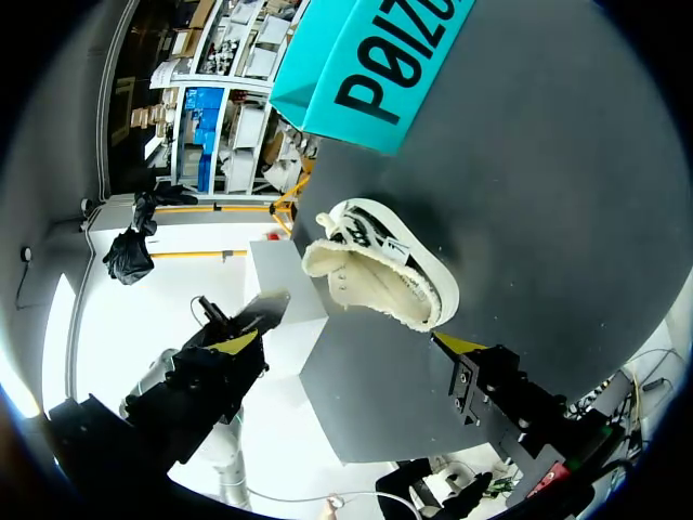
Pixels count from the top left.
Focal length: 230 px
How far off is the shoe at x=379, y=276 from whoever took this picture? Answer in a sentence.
It's about 29.6 cm away.
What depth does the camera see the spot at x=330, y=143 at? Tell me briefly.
Depth: 48.6 cm.
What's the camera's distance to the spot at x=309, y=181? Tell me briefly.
Estimated at 58.5 cm.
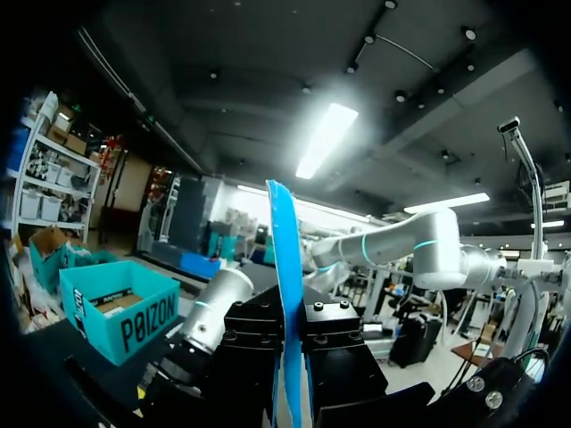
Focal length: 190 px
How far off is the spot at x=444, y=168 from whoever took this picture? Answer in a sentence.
It's about 223.2 cm away.
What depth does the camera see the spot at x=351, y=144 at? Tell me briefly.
Depth: 260.5 cm.
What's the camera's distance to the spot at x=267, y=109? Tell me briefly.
Estimated at 230.8 cm.
